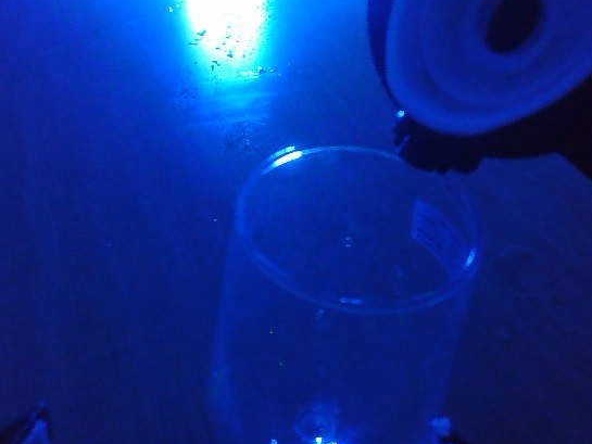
Measured in 3D, the distance from the black thermos cup seen at (494, 56) to the surface at (90, 132) is 0.47 metres.
Along the camera's viewing axis, the black thermos cup seen at (494, 56) is 0.09 metres out.
In camera coordinates, the surface at (7, 410) has a depth of 0.29 metres.
The distance from the camera to the surface at (2, 213) comes out to 0.41 metres.
Between the surface at (446, 90) and the surface at (115, 199), the one closer to the camera is the surface at (446, 90).
